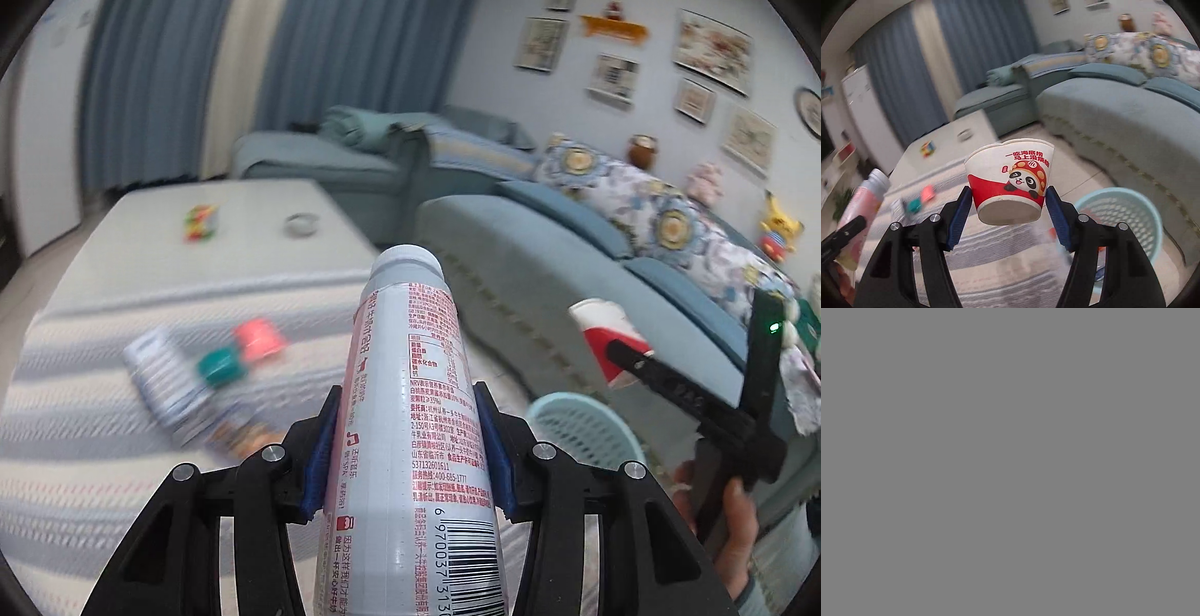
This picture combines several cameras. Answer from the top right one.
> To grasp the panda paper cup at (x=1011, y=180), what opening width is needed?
roughly 6.4 cm
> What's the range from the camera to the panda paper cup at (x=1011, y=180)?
roughly 10.3 cm
